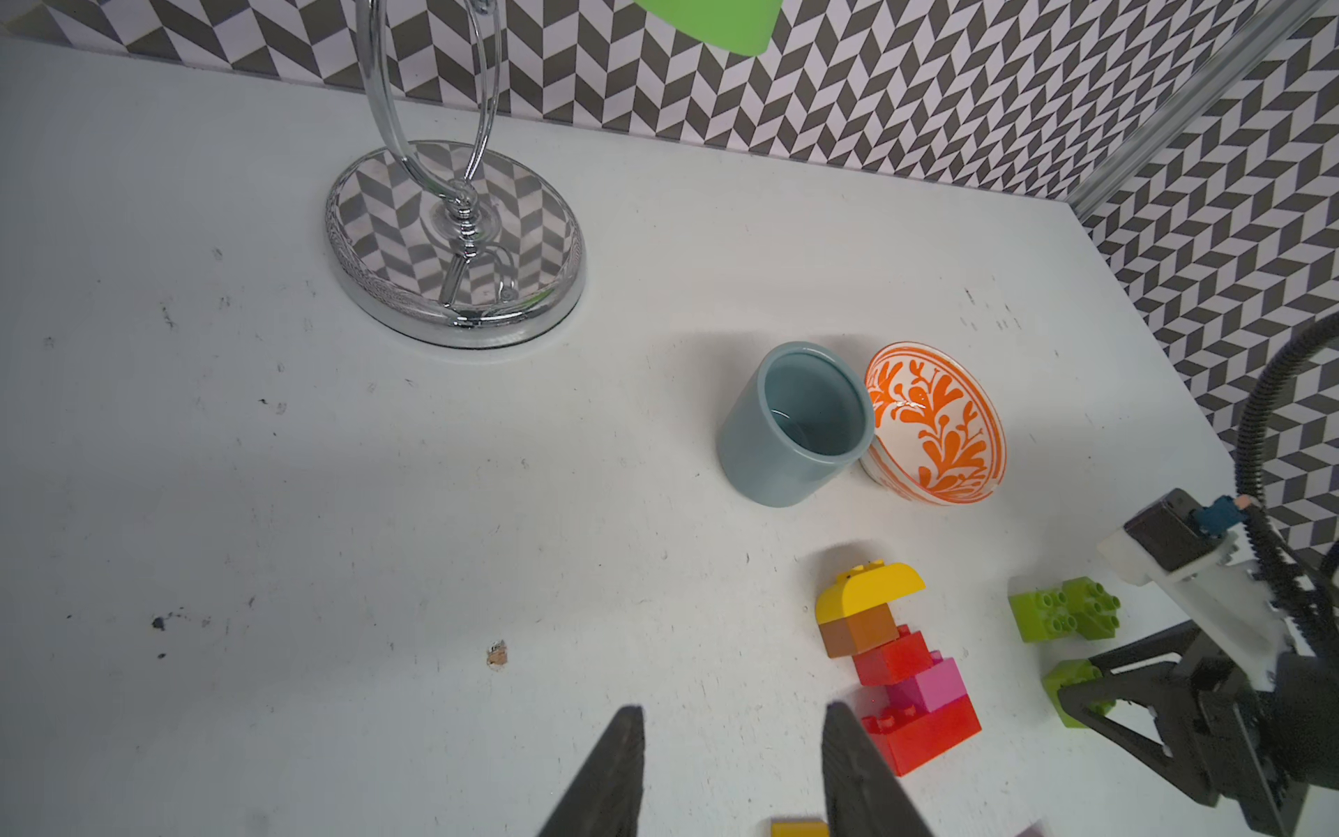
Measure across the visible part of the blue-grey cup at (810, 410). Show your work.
True span ~ 9.8 cm
Edges: (751, 499), (843, 362)
Span in pixels = sqrt((843 - 751)**2 + (499 - 362)**2) = 165 px
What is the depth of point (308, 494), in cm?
23.0
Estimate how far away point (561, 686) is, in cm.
23.3
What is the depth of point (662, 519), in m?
0.286
